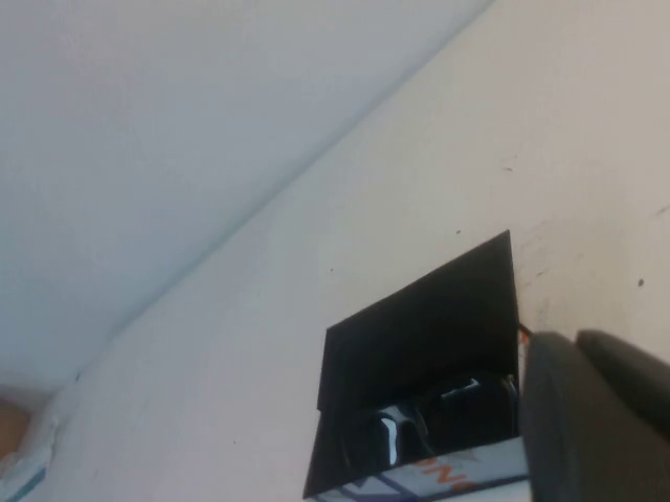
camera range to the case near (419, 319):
16.7 in
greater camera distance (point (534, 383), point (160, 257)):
Point (160, 257)
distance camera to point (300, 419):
20.8 in
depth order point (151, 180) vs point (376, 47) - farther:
Point (151, 180)
